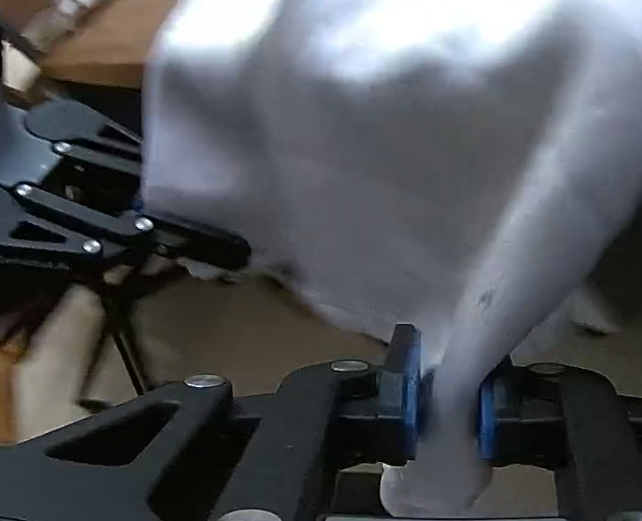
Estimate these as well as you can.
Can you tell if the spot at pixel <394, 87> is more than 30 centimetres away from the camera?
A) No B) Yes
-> A
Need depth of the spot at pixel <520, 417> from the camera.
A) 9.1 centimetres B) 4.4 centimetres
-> A
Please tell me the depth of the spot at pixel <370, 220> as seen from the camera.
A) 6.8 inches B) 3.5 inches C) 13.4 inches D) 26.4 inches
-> A
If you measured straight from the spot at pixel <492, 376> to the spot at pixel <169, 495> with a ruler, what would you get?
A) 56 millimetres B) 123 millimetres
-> A
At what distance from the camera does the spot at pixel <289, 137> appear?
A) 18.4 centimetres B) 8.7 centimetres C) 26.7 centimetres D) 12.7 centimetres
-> A
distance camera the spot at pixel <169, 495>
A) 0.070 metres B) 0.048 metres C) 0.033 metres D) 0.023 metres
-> A
